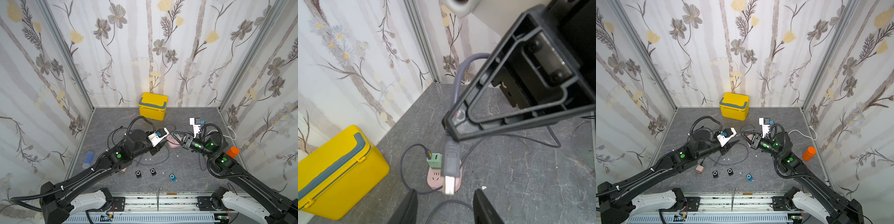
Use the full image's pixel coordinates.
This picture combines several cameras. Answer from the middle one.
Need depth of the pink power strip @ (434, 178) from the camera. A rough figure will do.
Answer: That's 405 millimeters.
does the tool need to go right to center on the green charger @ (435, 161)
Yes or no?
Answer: No.
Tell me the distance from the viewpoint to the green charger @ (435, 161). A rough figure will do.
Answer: 396 millimeters.
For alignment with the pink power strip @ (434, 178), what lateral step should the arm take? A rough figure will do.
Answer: From here, 25 millimeters to the left.
